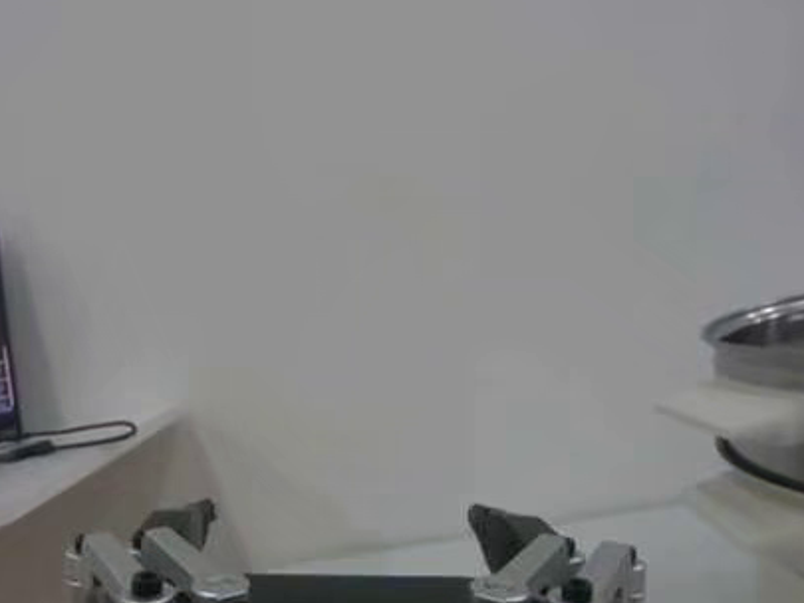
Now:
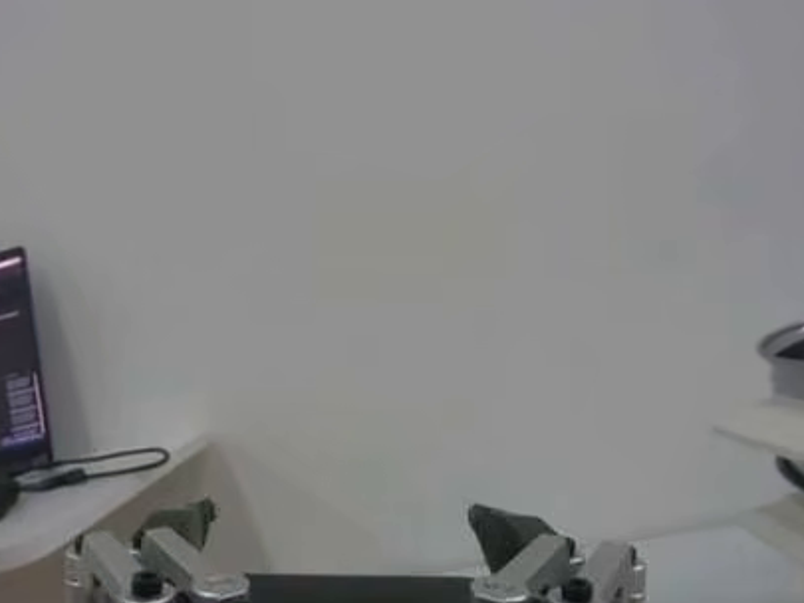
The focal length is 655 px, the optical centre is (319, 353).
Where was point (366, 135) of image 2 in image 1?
[339, 115]
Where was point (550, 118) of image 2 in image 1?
[521, 103]
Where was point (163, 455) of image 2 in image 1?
[131, 428]
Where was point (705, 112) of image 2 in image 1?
[671, 102]
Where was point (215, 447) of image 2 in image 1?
[185, 422]
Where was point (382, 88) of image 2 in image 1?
[356, 68]
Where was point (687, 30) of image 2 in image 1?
[656, 21]
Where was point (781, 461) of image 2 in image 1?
[720, 441]
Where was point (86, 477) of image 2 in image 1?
[53, 448]
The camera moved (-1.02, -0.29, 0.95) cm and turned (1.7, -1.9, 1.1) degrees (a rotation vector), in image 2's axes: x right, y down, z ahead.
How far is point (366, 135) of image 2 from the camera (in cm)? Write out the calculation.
Same point in image 1: (339, 115)
Lens distortion: small
With the camera's turn undone = (339, 115) rotated by (-1.7, 1.9, -1.1) degrees = (356, 136)
Disparity in x = 356 − 366 = -10 px
Pixels from centre = 356 − 319 = 37 px
Depth = (focal length × move right − pixels from centre × move ahead) ÷ disparity = (655 × (-1.02) − 37 × 0.95) ÷ (-10) = (-668.1 − 35.15) ÷ (-10) = -703.25 ÷ (-10) = 70.3 cm
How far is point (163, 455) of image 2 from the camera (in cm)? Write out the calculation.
Same point in image 1: (131, 428)
Lens distortion: small
With the camera's turn undone = (131, 428) rotated by (-1.7, 1.9, -1.1) degrees = (155, 450)
Disparity in x = 155 − 163 = -8 px, too small to triangulate
Estimated depth ≈ 61.2 cm
